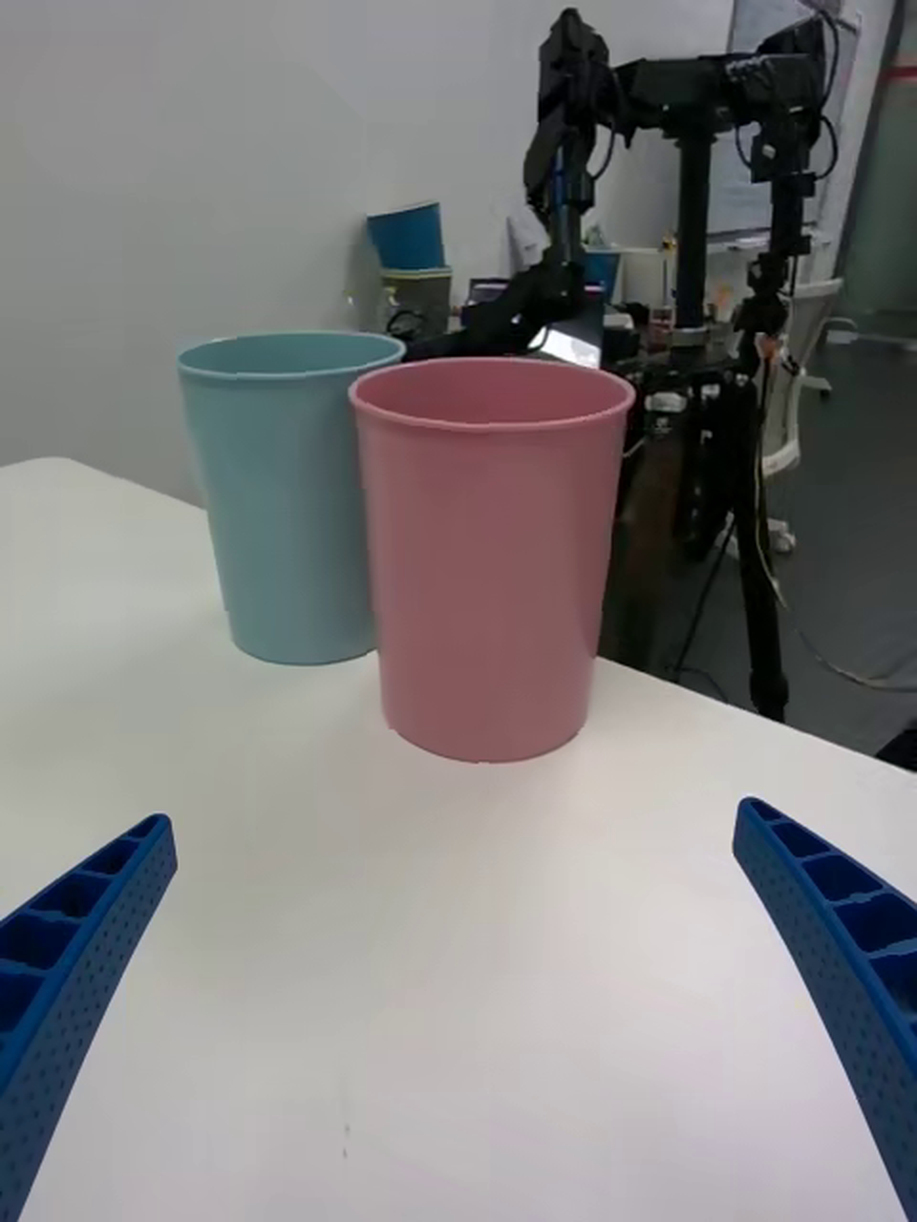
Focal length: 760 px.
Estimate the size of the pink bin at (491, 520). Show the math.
Physical size: about 26.4 cm
Edges: (491, 359), (491, 760)
Size in the image = 760 - 359 = 401 px
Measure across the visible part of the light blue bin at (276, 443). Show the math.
Physical size: about 26.5 cm
Edges: (290, 333), (290, 663)
Size in the image = 663 - 333 = 330 px
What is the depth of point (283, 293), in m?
1.85
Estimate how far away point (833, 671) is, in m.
2.07
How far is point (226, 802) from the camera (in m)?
0.45
